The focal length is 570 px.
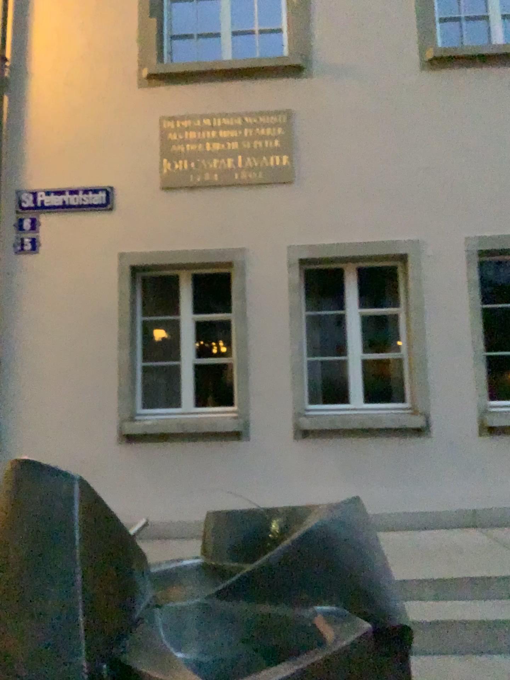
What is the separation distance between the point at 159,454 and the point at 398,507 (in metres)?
1.95

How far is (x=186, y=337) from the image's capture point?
4.94 m

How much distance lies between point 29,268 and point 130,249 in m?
0.90

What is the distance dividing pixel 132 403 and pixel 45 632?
12.0 ft

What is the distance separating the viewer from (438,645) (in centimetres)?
286

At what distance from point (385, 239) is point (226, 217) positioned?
4.44 ft

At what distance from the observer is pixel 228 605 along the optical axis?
157 cm

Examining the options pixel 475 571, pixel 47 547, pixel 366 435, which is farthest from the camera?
pixel 366 435

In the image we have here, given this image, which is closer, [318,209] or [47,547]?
[47,547]

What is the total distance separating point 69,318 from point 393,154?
123 inches

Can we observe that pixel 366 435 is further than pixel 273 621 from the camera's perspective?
Yes

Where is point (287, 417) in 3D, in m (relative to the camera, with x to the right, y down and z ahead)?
(0.27, 0.69, 4.61)

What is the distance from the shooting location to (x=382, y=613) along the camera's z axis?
150 cm

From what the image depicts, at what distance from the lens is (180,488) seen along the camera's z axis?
15.1 feet

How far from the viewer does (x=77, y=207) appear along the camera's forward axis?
4977 millimetres

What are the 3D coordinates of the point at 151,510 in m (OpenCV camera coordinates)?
(-0.82, 1.42, 4.55)

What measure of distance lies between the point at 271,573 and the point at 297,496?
122 inches

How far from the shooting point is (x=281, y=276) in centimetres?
477

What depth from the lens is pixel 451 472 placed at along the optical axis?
4477mm

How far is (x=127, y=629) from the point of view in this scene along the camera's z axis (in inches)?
55.9

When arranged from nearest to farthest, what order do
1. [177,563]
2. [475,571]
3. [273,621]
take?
[273,621] → [177,563] → [475,571]

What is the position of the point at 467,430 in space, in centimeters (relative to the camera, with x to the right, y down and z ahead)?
(170, 78, 452)

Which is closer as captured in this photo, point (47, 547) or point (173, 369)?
point (47, 547)
